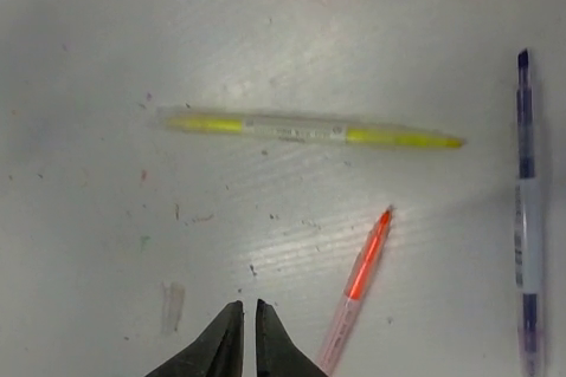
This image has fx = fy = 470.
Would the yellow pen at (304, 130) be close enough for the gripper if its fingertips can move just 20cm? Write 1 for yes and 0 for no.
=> 1
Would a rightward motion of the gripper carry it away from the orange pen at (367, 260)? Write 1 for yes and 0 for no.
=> 0
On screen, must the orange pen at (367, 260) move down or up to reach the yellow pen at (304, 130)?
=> up
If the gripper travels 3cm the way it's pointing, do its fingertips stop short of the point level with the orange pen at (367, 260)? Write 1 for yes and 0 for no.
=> 1
